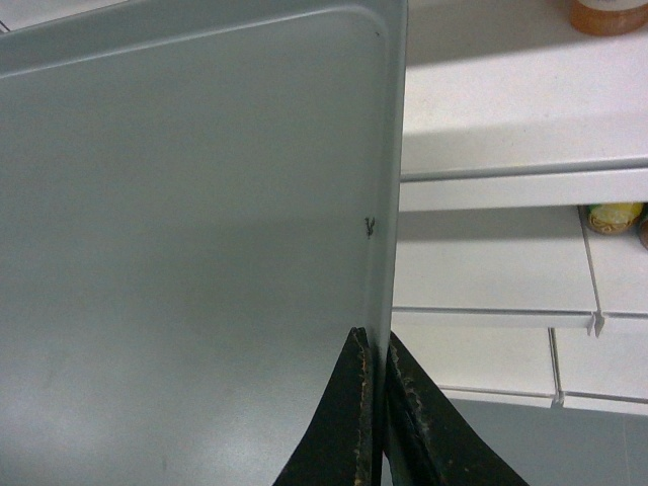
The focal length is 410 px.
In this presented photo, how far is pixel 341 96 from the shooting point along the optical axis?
0.469ft

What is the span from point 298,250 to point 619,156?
0.879ft

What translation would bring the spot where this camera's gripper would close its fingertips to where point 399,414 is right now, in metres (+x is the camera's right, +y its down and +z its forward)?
(0.004, 0.009, -0.024)

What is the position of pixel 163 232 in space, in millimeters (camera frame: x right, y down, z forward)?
(-58, -6, 141)

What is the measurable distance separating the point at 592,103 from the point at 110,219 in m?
0.34

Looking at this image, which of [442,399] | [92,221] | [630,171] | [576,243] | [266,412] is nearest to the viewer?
[442,399]

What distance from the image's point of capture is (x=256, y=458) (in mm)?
103

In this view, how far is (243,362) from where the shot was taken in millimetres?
113

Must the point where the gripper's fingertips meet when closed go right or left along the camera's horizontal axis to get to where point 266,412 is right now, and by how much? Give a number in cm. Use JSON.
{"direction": "left", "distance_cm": 2.6}

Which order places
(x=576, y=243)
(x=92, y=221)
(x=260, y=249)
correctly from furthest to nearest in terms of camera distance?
(x=576, y=243) → (x=92, y=221) → (x=260, y=249)

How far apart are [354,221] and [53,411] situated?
112 millimetres

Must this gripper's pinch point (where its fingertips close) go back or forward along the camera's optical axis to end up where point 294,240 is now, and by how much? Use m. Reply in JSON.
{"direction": "forward", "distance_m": 0.023}

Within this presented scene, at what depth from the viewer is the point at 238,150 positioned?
0.484 ft

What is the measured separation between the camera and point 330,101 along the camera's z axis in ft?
0.47

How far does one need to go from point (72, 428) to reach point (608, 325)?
22.95 inches

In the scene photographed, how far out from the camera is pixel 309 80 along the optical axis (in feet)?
0.50

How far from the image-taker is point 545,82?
0.33 meters

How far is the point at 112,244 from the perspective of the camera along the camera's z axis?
0.476ft

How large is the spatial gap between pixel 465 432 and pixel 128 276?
0.383 ft

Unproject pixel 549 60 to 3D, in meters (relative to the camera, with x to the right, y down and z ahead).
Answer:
(0.185, -0.161, 0.341)

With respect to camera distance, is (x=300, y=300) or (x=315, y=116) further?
(x=315, y=116)

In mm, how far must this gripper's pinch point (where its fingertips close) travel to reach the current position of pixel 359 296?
14

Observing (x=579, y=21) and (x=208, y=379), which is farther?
(x=579, y=21)

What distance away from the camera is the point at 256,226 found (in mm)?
131

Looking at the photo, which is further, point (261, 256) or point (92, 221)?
point (92, 221)

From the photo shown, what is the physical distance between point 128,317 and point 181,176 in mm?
54

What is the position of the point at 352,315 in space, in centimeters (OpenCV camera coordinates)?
(0.6, 1.8, 10.8)
